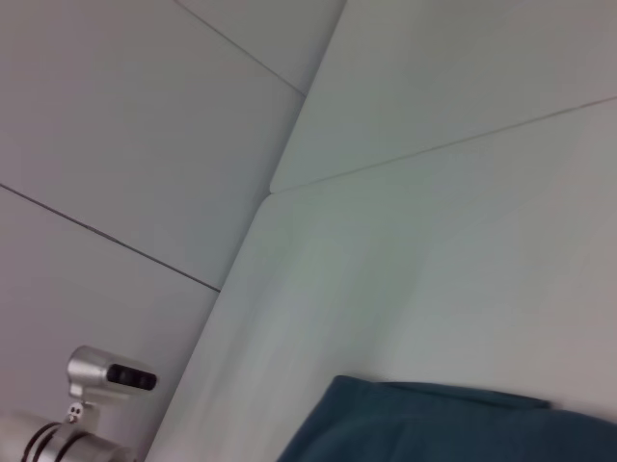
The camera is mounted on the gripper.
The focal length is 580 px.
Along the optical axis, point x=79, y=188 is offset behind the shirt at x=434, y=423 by 442 millimetres.
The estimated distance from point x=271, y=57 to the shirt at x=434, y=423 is 775 millimetres.
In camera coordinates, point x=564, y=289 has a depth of 415 millimetres.
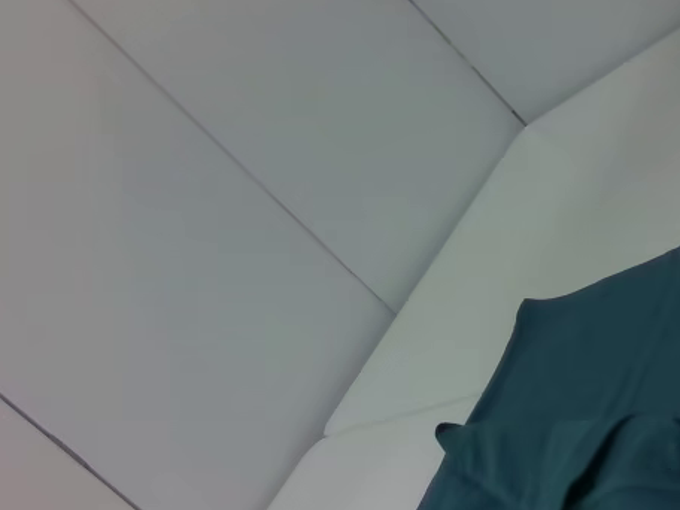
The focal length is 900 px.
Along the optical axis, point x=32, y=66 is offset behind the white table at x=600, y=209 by 161 millimetres.
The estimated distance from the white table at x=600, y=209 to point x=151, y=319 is 500 millimetres.
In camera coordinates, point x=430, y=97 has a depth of 1271 millimetres.
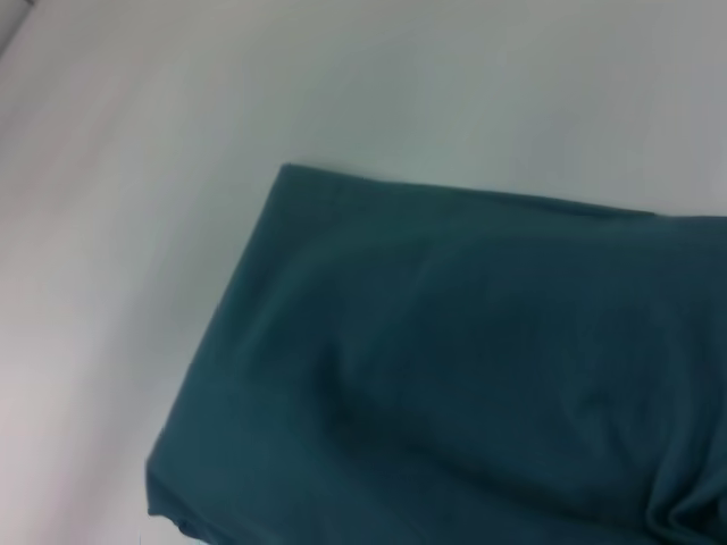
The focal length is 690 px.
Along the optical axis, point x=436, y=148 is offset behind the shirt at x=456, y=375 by 68 millimetres.
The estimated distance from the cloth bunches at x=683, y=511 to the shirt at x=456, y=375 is 108 millimetres.
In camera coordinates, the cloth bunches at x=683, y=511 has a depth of 260 millimetres.
